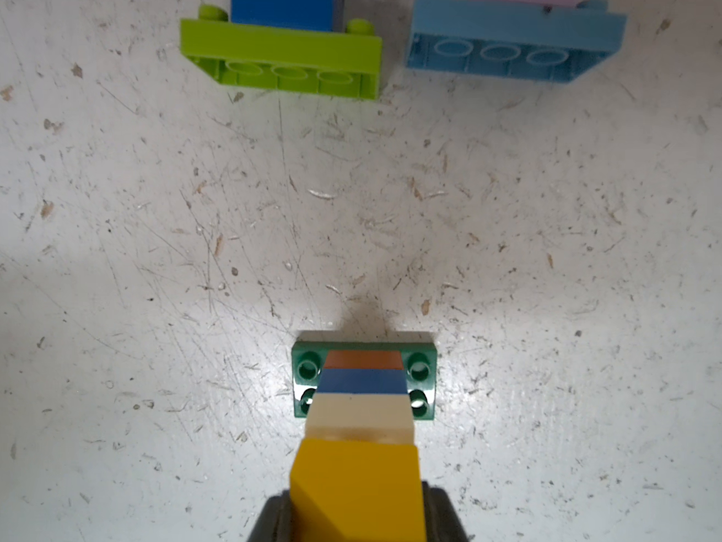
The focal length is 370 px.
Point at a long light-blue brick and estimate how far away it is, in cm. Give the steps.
Position in the image: (515, 40)
Edge pixels: (411, 24), (620, 46)
Size in the image = √((620 − 411)² + (46 − 24)²) = 210 px
True size ≈ 6.6 cm
Depth = focal length × true size ÷ size in the image = 370 × 6.6 ÷ 210 = 11.6 cm
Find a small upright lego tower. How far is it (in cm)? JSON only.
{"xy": [361, 385], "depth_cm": 12.7}
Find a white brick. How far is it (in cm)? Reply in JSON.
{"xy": [358, 420], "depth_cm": 10.4}
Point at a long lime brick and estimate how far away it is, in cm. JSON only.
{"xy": [281, 57], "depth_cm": 12.2}
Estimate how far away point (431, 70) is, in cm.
14.8
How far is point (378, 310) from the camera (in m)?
0.170
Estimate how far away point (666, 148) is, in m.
0.152
